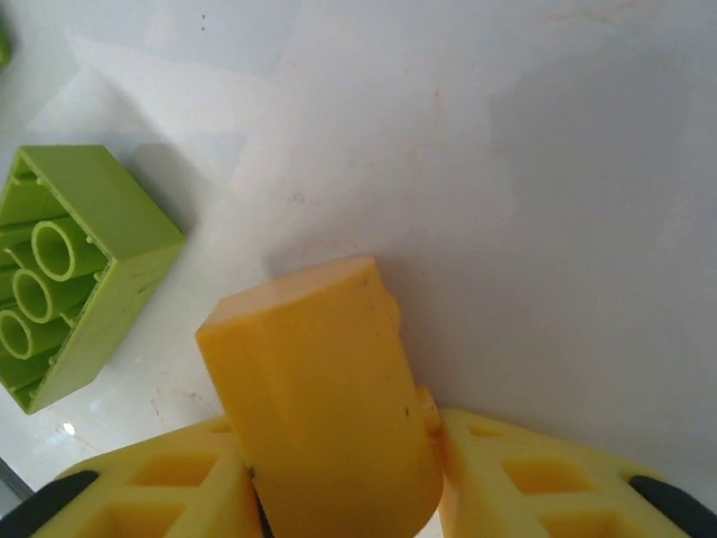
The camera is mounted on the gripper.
- dist point (465,519) to the orange-yellow lego at (319,392): 3.5 cm.
- dist point (491,392) to the lime green lego at (67,286): 9.6 cm.
- dist point (373,19) to point (679,108): 5.0 cm.
- dist point (249,89) to point (300,351): 5.6 cm.
- shallower of the lime green lego at (67,286) and the orange-yellow lego at (319,392): The orange-yellow lego.
